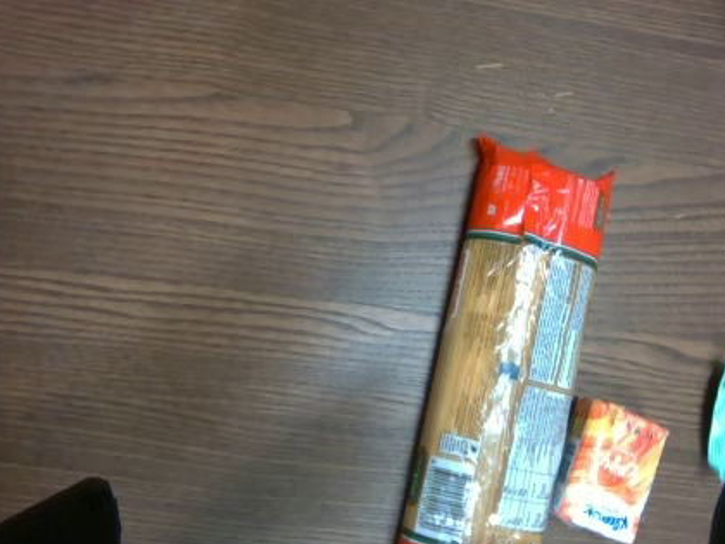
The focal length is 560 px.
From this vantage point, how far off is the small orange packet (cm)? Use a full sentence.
The camera sees the small orange packet at a depth of 33.3 cm.
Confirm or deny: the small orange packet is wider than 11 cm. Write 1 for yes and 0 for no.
0
